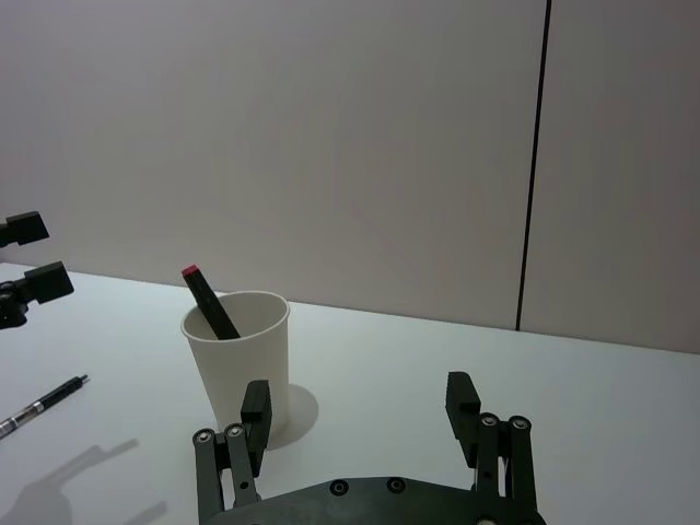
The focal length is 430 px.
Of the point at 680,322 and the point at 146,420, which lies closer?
the point at 146,420

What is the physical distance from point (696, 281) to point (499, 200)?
0.209m

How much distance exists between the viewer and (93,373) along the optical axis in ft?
1.605

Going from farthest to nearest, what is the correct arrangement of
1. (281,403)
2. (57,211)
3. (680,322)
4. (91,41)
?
(57,211)
(91,41)
(680,322)
(281,403)

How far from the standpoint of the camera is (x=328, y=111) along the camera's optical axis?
19.85 inches

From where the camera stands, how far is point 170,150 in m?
0.605

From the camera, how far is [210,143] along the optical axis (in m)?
0.578

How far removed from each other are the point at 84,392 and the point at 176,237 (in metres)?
0.275

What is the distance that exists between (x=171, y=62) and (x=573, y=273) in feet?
1.814

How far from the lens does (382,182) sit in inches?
20.28

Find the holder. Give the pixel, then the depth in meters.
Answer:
[238, 356], 0.324 meters

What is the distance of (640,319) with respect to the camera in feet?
1.529

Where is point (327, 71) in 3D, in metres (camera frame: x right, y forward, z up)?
(-0.022, 0.487, 0.217)

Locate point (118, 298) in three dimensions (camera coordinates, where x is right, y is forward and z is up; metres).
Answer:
(-0.358, 0.671, -0.055)

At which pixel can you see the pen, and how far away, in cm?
[209, 302], 37.2 cm

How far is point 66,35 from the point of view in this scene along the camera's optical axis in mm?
583

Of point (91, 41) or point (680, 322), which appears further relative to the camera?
point (91, 41)

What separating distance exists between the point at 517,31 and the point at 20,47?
2.209 feet

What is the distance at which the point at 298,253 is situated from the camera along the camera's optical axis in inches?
23.55
